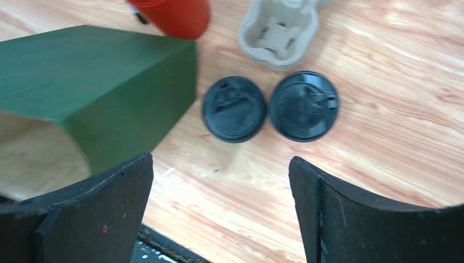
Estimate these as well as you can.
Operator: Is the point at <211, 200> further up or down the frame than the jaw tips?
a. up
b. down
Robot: b. down
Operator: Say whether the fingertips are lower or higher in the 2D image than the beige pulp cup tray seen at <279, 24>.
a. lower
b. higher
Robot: a. lower
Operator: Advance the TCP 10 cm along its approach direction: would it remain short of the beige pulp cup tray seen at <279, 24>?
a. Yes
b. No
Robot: a. Yes
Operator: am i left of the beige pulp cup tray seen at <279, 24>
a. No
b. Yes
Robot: b. Yes
